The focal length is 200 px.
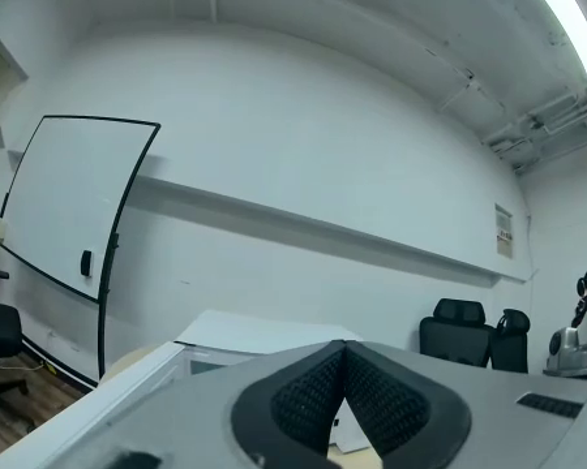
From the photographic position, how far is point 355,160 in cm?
119.1

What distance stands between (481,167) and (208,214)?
2.649 metres

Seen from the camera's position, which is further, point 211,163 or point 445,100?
point 445,100

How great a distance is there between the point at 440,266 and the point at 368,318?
792mm

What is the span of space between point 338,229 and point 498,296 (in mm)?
2068

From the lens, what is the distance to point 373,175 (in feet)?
3.920

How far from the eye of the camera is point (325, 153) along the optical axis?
3.822 ft

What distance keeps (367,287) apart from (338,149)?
0.922 meters

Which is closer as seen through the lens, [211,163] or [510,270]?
[211,163]

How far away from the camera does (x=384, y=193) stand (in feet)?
3.888

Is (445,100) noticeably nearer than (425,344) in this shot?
No

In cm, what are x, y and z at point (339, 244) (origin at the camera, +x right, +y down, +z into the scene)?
(28.9, 6.1, 121.4)

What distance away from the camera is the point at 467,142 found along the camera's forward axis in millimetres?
1519

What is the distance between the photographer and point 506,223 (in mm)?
1462

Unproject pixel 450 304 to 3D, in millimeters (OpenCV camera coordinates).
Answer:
(1063, 489, 1024)

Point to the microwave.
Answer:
(257, 338)

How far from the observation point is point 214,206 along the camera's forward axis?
3.776 ft

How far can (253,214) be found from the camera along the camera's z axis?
3.859ft
